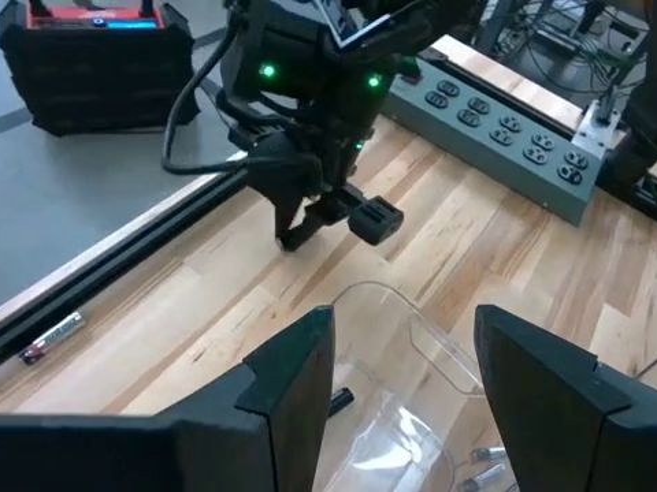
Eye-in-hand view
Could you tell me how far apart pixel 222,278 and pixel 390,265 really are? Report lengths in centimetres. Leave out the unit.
17.2
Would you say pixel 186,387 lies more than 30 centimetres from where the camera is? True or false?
True.
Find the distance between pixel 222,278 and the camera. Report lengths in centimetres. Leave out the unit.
43.7
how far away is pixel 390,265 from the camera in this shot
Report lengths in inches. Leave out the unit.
18.6
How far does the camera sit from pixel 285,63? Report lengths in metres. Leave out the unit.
0.324
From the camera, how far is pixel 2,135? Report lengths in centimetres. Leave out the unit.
166.3
